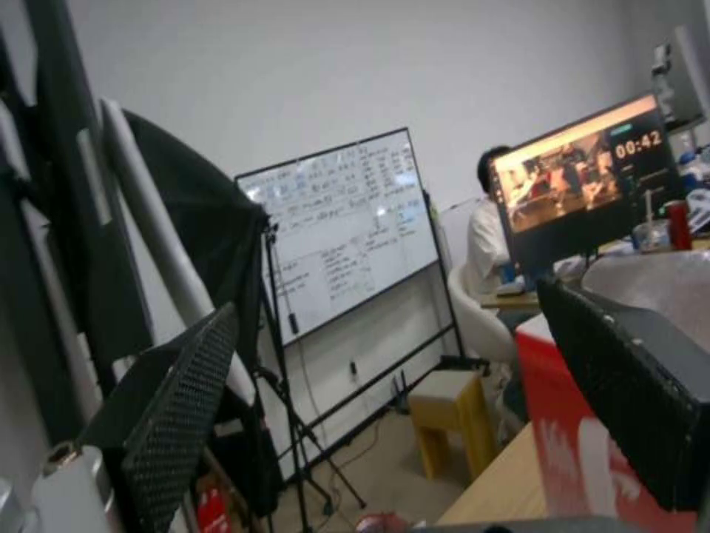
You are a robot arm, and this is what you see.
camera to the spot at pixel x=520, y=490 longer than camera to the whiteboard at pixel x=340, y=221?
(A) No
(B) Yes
(A) No
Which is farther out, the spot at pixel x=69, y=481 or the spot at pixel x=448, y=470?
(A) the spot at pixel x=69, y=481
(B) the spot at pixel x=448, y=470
(B) the spot at pixel x=448, y=470
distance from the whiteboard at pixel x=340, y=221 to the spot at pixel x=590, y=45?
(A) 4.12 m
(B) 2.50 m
(A) 4.12 m
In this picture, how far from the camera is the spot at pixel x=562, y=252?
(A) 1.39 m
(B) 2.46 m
(A) 1.39 m
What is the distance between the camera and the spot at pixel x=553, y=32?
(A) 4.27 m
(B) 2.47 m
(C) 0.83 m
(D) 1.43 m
(A) 4.27 m
